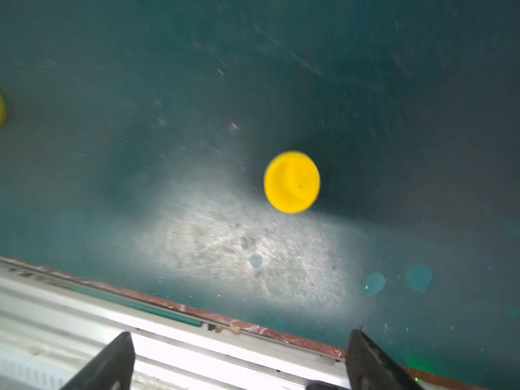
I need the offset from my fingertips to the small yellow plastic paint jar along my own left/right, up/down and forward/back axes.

Right by 30 mm, up by 41 mm and forward by 63 mm.

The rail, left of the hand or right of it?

Left.

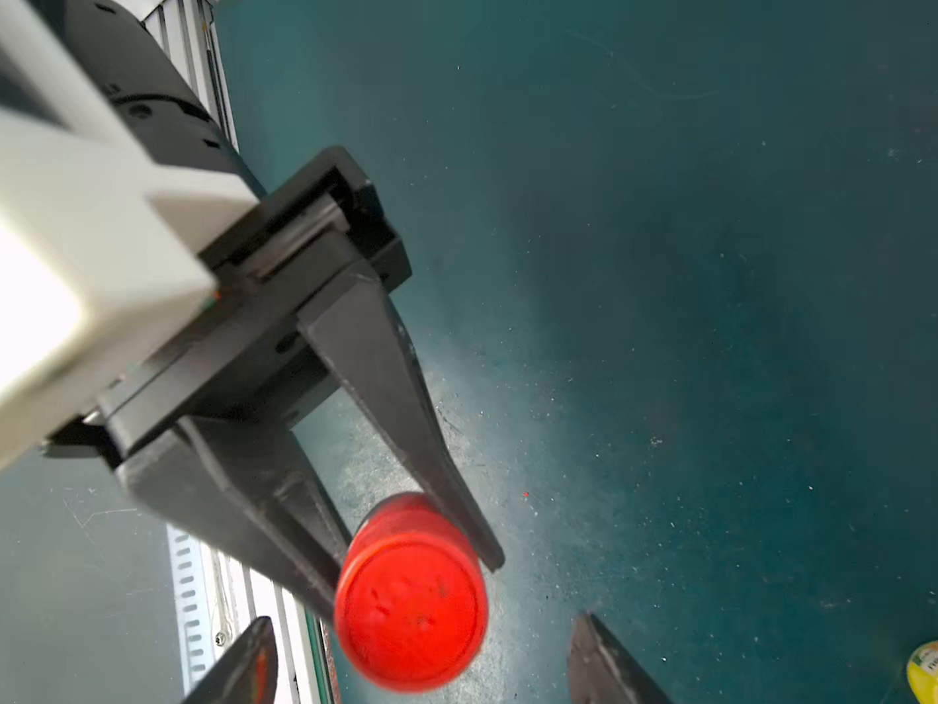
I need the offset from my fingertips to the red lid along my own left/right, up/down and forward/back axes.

Left by 1 mm, up by 11 mm and back by 2 mm.

